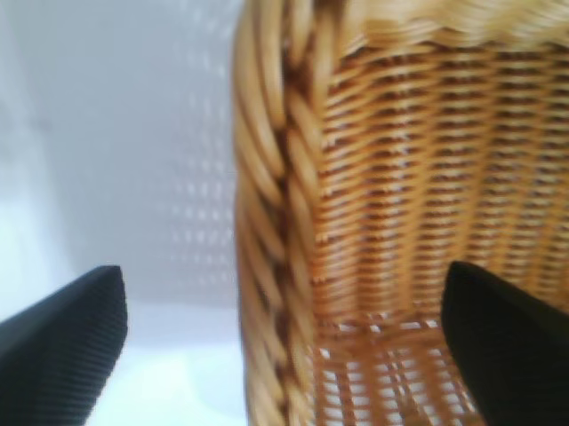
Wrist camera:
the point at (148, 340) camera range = 20.0 centimeters
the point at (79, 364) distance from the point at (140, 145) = 8.4 centimeters
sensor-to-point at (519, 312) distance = 9.1 centimeters
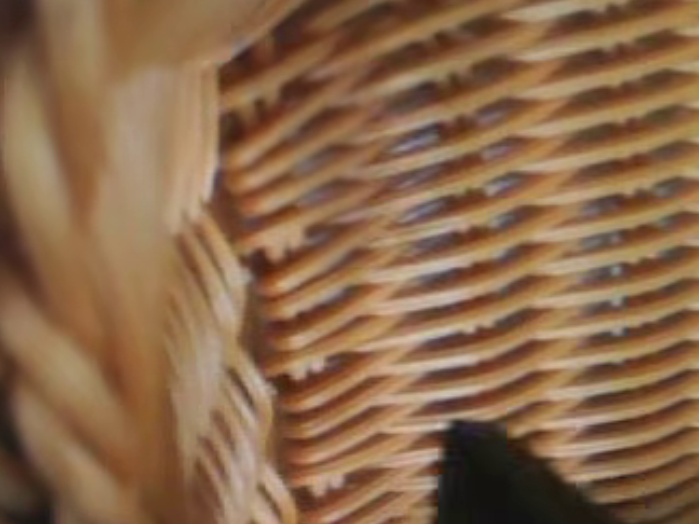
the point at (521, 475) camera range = 10.6 centimeters
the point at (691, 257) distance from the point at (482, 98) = 4.2 centimeters
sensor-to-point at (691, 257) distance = 16.5 centimeters
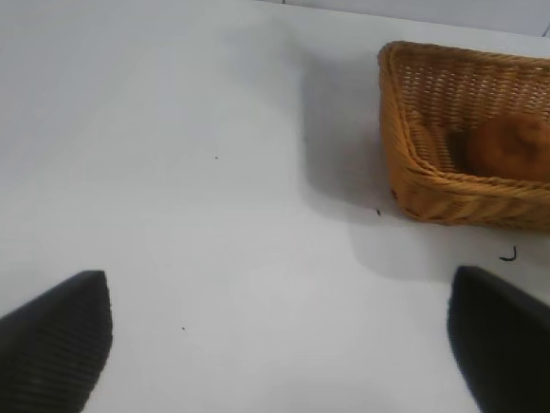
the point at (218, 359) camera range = 37.4 centimeters
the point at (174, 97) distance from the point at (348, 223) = 23.7 centimeters
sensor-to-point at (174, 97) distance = 53.9 centimeters
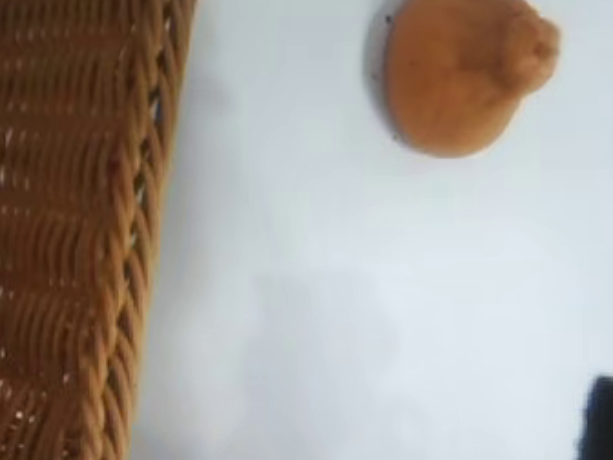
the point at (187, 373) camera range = 37.5 centimeters
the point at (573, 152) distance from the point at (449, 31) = 17.2 centimeters
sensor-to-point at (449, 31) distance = 42.9 centimeters
